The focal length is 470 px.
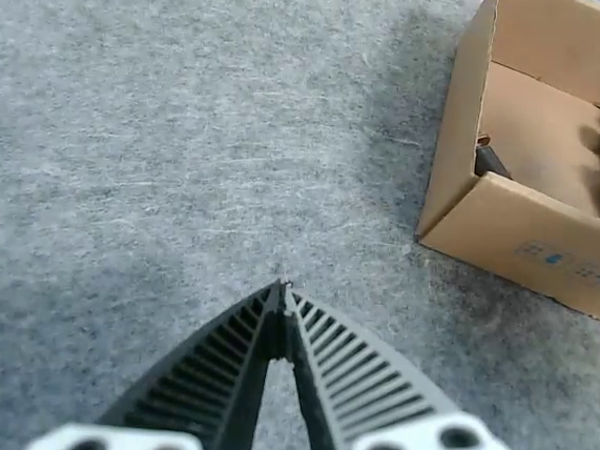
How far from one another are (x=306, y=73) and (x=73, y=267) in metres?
0.147

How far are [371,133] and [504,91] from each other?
9.1 cm

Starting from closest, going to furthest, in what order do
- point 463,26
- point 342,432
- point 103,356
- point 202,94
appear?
point 342,432 → point 103,356 → point 202,94 → point 463,26

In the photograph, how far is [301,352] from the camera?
4.22 inches

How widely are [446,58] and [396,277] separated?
0.491 ft

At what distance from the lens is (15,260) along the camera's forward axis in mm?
173

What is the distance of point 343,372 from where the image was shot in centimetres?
9.5

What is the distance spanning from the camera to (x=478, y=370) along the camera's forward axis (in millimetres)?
187

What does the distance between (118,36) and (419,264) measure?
0.595ft

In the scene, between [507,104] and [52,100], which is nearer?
[52,100]

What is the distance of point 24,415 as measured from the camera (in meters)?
0.151

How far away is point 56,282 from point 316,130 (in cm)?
13.0

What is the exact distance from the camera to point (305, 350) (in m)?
0.104

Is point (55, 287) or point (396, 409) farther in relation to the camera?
point (55, 287)

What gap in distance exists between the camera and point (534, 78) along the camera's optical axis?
273 millimetres

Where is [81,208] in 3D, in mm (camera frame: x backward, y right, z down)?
(-188, -85, -6)

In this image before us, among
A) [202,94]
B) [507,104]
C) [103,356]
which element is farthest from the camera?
[507,104]

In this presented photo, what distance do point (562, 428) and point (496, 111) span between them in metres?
0.160

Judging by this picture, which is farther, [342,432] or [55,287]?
[55,287]

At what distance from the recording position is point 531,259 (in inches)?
7.59

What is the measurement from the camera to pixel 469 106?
20.5cm

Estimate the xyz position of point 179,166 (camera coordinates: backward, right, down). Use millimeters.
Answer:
(-205, -52, -25)

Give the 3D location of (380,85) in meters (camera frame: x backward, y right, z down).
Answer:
(-0.255, 0.044, -0.075)
